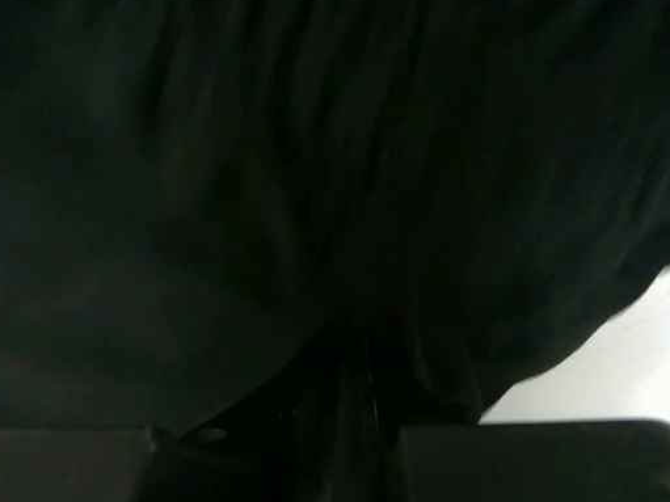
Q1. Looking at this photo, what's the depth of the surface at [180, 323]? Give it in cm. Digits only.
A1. 15.3

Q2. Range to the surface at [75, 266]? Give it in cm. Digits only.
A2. 16.2

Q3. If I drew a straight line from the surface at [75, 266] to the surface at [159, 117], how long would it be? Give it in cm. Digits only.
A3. 5.4

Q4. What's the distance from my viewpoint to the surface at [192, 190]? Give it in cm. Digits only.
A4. 14.5

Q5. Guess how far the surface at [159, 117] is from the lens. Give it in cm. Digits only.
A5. 14.6

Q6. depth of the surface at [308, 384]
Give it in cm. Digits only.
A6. 9.8

